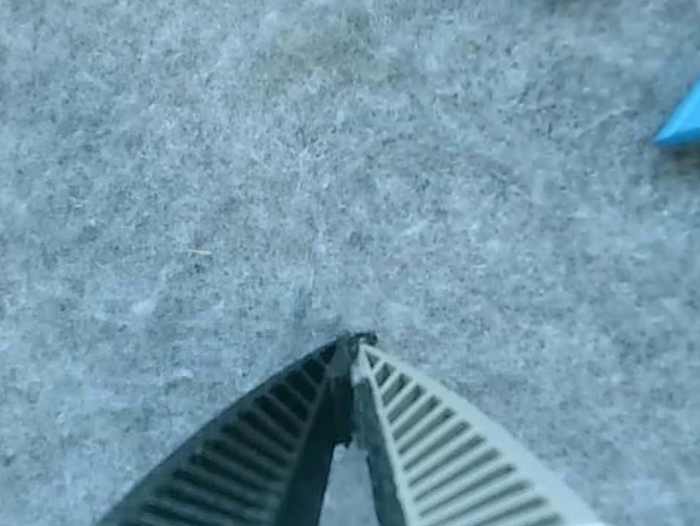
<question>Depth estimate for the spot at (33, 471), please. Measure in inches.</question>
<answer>6.1</answer>
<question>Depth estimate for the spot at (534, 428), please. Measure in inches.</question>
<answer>5.0</answer>
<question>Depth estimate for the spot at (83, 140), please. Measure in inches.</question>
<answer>6.2</answer>
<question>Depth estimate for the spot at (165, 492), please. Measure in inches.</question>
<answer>3.5</answer>
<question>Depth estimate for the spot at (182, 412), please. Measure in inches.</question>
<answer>5.8</answer>
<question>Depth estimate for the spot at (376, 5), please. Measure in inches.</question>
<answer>5.6</answer>
